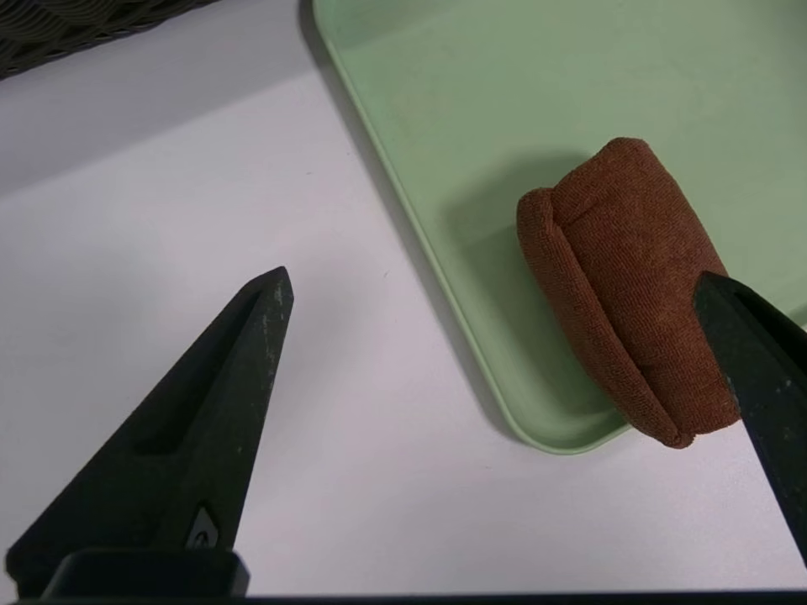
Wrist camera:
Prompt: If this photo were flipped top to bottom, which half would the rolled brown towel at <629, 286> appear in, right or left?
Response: right

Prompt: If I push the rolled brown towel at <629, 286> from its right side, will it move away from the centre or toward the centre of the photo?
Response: toward the centre

